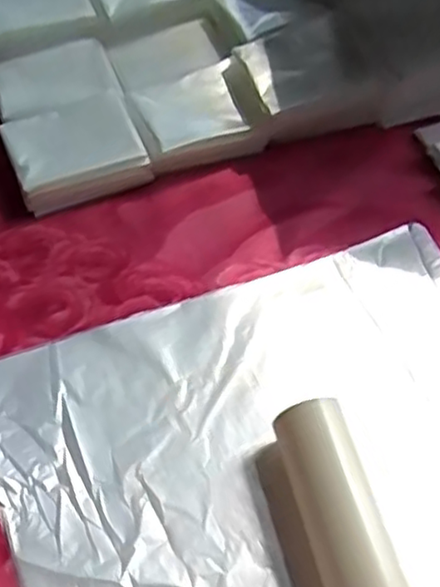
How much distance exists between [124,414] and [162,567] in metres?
0.090

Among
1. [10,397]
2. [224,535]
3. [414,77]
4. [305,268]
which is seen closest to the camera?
[224,535]

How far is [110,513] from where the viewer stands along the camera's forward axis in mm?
325

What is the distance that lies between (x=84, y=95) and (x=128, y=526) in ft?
0.981

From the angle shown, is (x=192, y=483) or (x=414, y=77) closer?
(x=192, y=483)

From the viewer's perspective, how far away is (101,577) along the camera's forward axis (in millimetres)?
301

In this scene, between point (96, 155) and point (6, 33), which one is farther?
point (6, 33)

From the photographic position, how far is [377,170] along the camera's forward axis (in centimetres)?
48.0

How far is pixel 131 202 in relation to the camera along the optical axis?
458 mm

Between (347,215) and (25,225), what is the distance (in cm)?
21.4

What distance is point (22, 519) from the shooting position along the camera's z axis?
0.319m

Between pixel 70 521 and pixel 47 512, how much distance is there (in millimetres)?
13

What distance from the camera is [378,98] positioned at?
1.603 feet

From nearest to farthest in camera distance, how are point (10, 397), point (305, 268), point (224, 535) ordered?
1. point (224, 535)
2. point (10, 397)
3. point (305, 268)

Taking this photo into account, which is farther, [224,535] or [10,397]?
[10,397]

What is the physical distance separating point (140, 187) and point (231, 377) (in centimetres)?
15.7

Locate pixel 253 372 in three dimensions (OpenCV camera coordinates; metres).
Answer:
(0.019, 0.047, 0.381)

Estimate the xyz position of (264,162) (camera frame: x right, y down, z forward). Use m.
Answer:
(0.030, -0.087, 0.480)

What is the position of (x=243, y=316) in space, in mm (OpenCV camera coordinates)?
(14, 16, 404)

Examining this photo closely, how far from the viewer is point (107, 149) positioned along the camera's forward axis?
44.6 centimetres

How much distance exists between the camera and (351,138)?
49.6 centimetres

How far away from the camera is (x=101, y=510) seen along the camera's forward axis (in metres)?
0.326

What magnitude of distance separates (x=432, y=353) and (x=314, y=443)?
0.371ft
